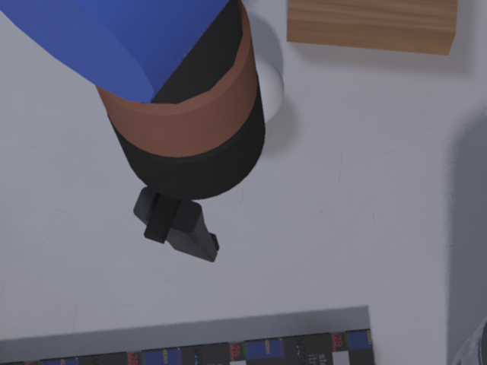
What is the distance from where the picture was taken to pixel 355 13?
28.98 inches

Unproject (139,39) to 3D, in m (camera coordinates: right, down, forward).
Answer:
(-0.028, -0.038, 0.344)

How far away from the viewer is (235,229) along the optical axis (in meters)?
0.733

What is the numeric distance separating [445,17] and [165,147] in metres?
0.317

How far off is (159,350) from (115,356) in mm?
24

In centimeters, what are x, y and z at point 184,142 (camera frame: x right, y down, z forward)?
(-2.1, -1.4, 45.9)

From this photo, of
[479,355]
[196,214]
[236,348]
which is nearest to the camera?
[196,214]

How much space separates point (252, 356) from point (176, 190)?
0.211 metres

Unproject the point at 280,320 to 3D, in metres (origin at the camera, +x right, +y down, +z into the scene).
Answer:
(0.021, 0.077, 0.717)

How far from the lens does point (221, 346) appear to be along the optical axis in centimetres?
69.7

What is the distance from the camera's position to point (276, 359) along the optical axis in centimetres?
69.4

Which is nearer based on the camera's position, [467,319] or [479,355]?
[479,355]

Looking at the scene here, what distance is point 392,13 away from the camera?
2.413 feet

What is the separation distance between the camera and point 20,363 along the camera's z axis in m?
0.696

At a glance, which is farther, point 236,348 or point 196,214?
point 236,348

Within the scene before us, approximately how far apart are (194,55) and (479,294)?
363 mm

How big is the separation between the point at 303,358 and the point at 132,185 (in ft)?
0.468

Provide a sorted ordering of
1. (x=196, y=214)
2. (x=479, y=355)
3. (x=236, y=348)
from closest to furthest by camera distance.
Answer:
(x=196, y=214) → (x=479, y=355) → (x=236, y=348)

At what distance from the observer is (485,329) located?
59.3cm

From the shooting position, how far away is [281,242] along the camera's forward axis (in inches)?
28.74

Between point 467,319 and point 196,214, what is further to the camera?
point 467,319

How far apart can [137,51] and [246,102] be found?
0.406ft

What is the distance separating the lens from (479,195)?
0.736m
